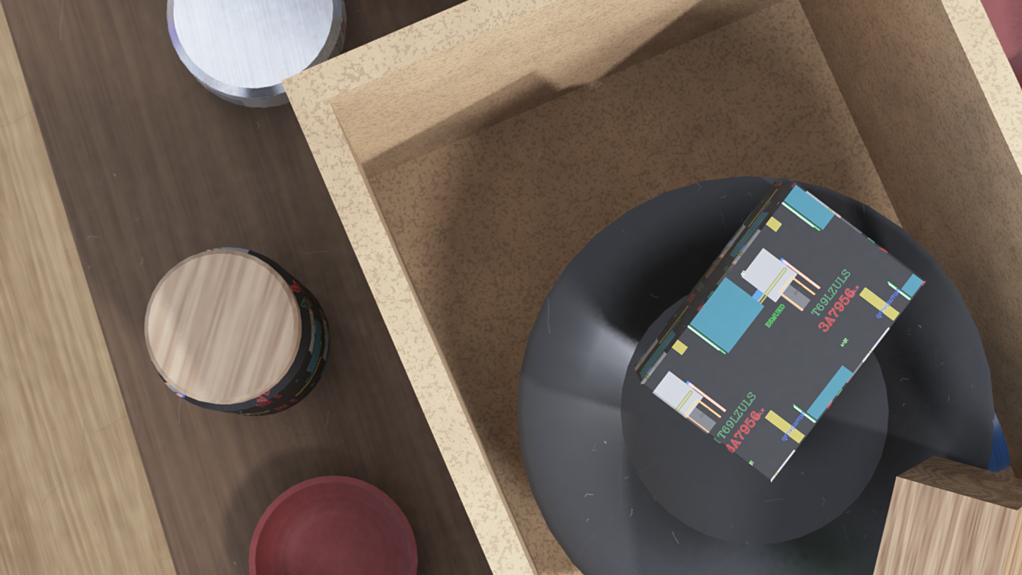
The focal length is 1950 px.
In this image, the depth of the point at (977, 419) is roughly 33 in.
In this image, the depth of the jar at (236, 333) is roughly 33 in.
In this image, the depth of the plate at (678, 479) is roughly 34 in.
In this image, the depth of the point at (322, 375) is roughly 38 in.
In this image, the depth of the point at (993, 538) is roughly 29 in.
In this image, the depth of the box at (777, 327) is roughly 30 in.
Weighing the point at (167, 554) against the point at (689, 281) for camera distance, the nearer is the point at (689, 281).
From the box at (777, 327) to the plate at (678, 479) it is 5 in.
